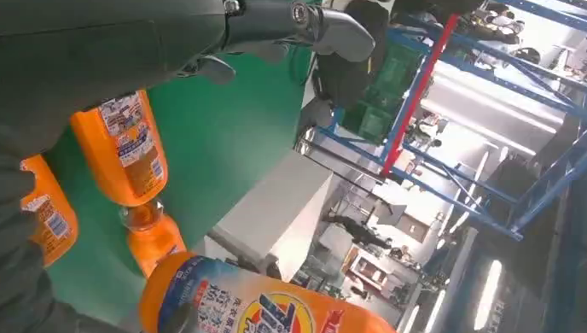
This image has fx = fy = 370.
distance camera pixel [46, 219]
37.4 centimeters
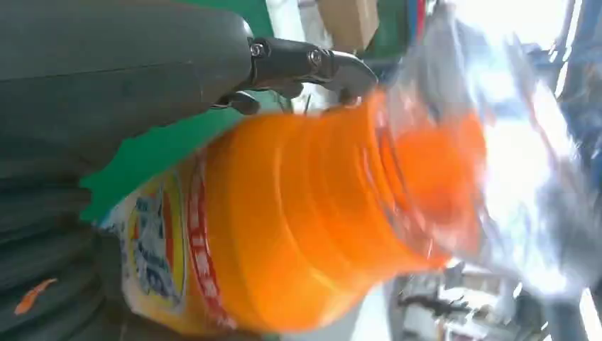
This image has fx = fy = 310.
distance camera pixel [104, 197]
40.2 centimeters
